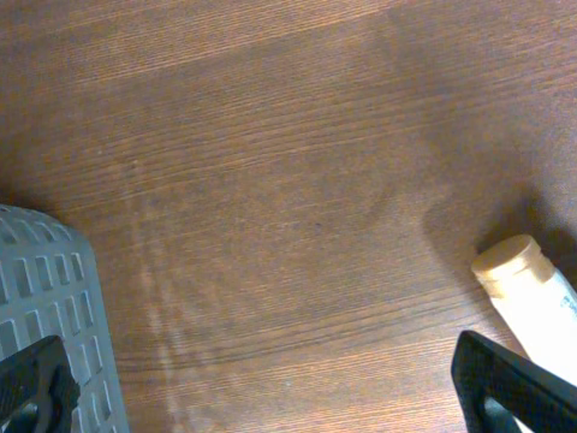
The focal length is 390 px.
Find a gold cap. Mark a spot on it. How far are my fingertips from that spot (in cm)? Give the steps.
Where the fingertips would meet: pixel (260, 355), depth: about 9.5 cm
Gold cap: pixel (511, 266), depth: about 28.9 cm
Ahead = object depth - fingertip depth = 28.9 - 9.5 = 19.4 cm
Right of the fingertips: about 18.5 cm
Down from the fingertips: about 0.3 cm
Total distance = sqrt(ahead^2 + right^2 + down^2) = sqrt(19.4^2 + 18.5^2 + 0.3^2) = 26.8 cm
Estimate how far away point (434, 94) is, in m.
0.328
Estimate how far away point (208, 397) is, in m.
0.351
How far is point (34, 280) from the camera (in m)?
0.252
